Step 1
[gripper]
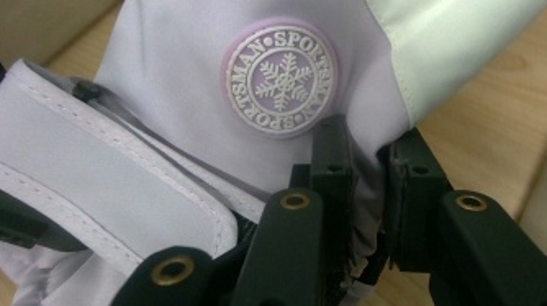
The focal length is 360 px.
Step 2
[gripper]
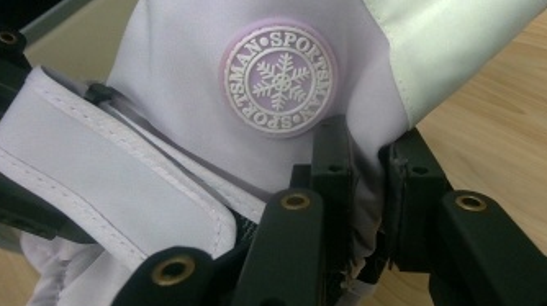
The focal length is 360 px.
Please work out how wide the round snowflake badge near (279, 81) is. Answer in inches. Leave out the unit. 1.1
